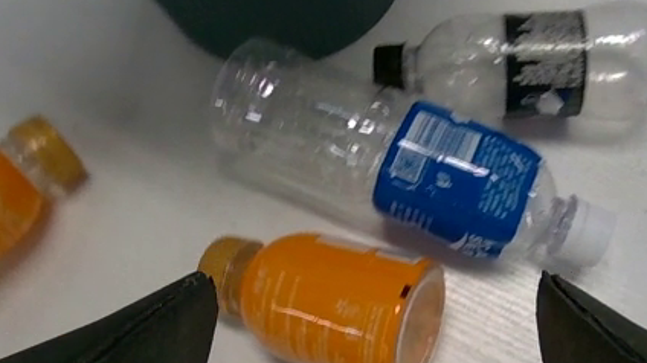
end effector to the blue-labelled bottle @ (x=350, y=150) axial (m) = 0.130
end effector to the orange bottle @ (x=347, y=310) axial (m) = 0.049
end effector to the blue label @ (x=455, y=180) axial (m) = 0.108
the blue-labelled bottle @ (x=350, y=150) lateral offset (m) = left by 0.019
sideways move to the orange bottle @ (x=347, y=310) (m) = left by 0.016
